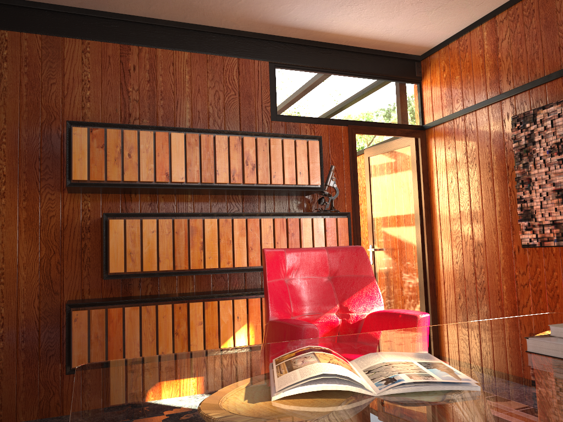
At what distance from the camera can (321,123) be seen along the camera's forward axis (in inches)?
150

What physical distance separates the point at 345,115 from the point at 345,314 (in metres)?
1.98

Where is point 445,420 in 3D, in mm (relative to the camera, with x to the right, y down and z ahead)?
(277, 353, 823)

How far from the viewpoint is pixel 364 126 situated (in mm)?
3925

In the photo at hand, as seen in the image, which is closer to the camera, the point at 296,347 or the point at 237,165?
the point at 296,347

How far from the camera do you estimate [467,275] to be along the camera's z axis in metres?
3.69

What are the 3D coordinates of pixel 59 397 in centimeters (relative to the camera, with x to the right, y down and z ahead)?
(-134, 113, 295)

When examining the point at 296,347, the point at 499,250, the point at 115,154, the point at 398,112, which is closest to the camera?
the point at 296,347

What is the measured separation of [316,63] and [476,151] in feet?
4.55

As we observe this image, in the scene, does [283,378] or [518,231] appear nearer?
[283,378]

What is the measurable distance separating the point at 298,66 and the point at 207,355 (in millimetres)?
2823

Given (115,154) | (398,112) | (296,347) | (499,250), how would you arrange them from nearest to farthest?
1. (296,347)
2. (115,154)
3. (499,250)
4. (398,112)

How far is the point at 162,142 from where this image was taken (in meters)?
3.01

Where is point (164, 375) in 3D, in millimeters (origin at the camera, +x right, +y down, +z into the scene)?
(-290, 408, 1208)

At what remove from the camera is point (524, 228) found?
313 centimetres

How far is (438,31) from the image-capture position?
373 cm

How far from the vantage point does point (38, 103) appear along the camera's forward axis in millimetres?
3061

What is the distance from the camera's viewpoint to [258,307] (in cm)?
313

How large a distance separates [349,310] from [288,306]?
313mm

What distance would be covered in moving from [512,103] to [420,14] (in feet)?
2.94

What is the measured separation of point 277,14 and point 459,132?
164 centimetres

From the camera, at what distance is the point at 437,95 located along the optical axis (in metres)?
4.00

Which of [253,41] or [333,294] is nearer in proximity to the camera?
[333,294]
